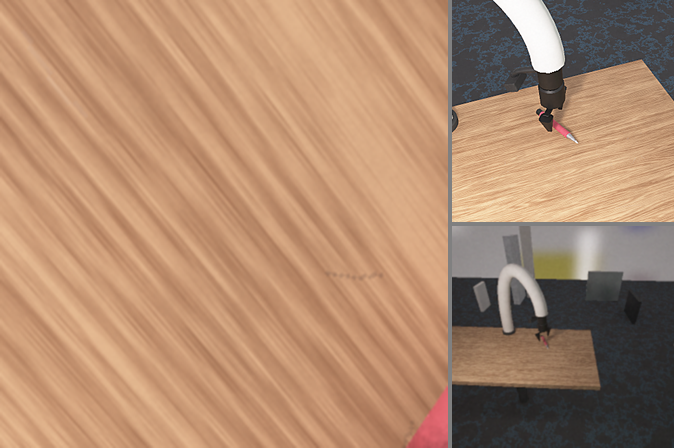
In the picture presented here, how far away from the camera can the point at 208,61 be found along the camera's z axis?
135mm

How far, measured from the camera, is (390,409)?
147 mm

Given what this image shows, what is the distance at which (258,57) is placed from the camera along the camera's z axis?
13.4 cm

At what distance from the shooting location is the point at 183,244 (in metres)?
0.144

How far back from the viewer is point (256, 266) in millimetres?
143
